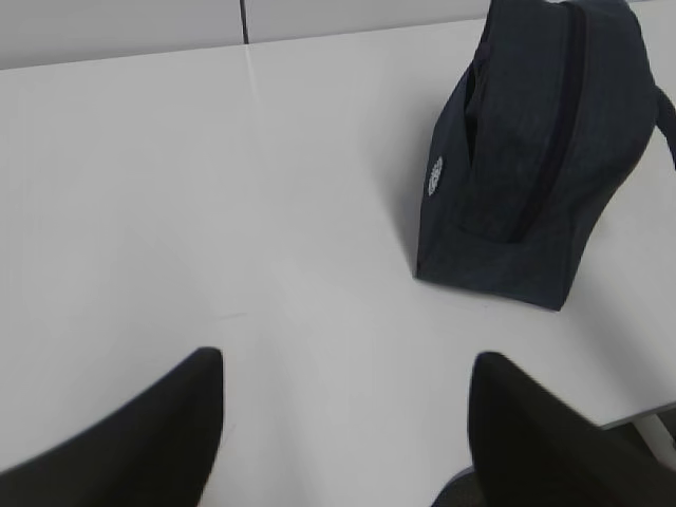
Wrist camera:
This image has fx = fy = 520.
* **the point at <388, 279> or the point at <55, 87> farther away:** point at <55, 87>
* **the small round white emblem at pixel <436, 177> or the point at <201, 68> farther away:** point at <201, 68>
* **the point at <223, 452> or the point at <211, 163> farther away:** point at <211, 163>
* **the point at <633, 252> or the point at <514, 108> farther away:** point at <633, 252>
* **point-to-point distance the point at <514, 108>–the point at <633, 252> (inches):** 9.1
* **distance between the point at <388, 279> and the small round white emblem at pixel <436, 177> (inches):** 3.6
